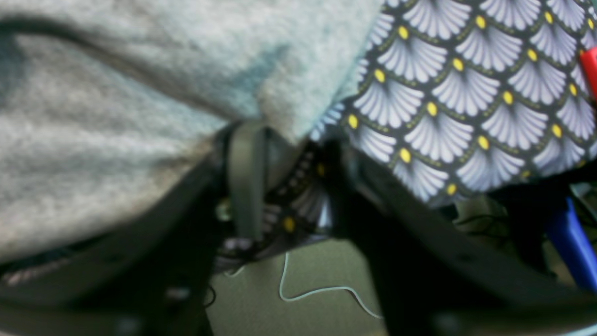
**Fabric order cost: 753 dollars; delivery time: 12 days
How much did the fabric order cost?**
The fabric order cost 753 dollars.

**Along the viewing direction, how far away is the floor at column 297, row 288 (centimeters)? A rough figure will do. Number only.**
81

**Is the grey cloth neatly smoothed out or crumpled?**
Crumpled and creased

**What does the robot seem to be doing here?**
It seems to be handling a piece of grey cloth with its gripper.

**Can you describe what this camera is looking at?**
A crumpled grey cloth lies next to a dark fabric printed with white fan shapes and yellow dots. Blurry dark gripper fingers reach in from the bottom, near where the two fabrics meet. Below them is a dull greenish surface with a thin pale cord on it, and bits of red and blue show at the right.

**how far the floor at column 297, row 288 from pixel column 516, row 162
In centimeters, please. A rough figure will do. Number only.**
75

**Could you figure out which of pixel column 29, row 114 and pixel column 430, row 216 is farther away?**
pixel column 29, row 114

